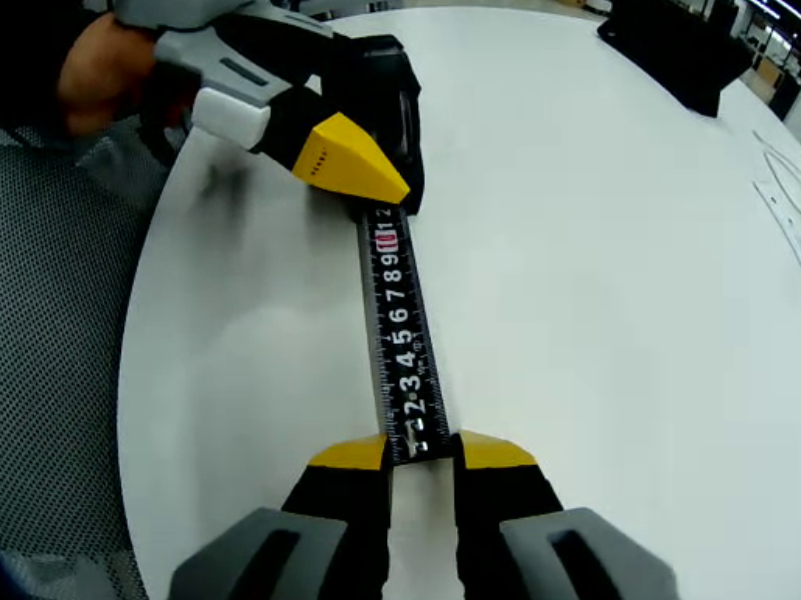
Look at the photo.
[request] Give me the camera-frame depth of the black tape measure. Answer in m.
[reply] 0.114
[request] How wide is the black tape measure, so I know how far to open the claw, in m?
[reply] 0.023
